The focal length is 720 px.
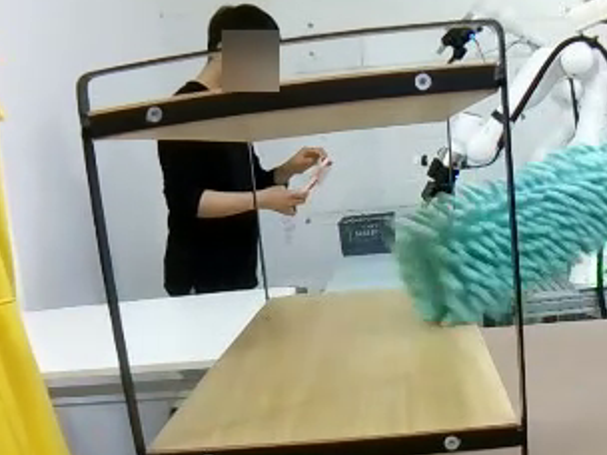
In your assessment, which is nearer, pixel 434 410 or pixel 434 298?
pixel 434 410

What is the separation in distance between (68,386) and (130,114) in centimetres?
117.3

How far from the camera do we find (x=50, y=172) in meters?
2.241

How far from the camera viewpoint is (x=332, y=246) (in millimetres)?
3734

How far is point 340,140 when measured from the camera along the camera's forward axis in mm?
3685

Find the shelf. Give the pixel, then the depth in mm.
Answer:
(332, 372), 474 mm

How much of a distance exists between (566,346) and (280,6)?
3045 millimetres

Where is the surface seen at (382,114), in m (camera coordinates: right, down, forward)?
(0.042, -0.062, 0.391)

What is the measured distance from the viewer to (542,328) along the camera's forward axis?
3.588 feet

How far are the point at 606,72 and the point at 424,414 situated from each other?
1841 mm

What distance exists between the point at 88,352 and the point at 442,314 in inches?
39.78

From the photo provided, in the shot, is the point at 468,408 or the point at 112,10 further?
the point at 112,10

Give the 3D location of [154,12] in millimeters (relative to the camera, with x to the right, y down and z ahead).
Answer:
(-743, -1082, 3477)

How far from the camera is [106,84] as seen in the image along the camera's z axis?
9.089 feet

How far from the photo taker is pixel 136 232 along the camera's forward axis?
9.785 feet

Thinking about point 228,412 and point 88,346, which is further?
point 88,346

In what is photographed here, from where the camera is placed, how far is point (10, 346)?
59.1cm

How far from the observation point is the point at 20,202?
201.2 cm
